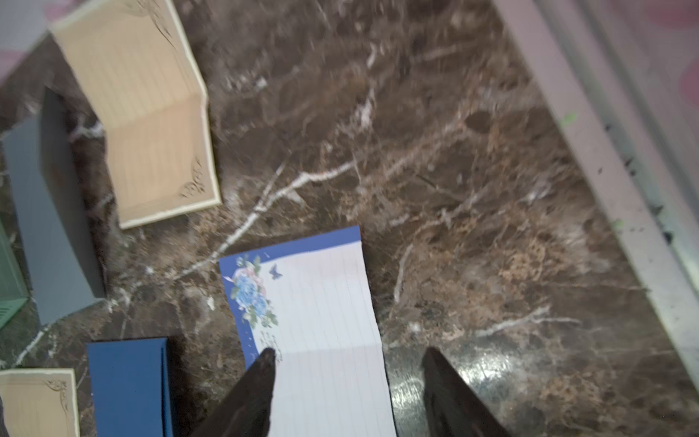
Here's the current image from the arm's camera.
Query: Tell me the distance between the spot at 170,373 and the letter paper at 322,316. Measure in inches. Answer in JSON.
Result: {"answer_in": 6.7}
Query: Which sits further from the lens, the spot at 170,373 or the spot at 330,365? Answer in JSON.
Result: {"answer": "spot at 170,373"}
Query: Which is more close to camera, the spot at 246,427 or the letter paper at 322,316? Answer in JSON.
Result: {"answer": "spot at 246,427"}
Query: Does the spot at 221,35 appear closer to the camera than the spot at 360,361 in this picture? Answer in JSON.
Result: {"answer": false}
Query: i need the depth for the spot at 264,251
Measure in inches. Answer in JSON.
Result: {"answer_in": 8.0}
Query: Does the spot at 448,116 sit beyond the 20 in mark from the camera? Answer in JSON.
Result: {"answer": false}
